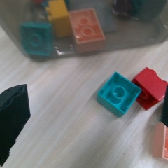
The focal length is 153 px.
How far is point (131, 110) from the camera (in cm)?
16.3
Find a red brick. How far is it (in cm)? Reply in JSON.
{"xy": [150, 87], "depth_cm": 14.2}
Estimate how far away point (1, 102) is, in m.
0.07
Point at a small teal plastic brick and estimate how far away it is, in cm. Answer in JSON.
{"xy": [117, 94], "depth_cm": 15.6}
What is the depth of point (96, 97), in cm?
15.7
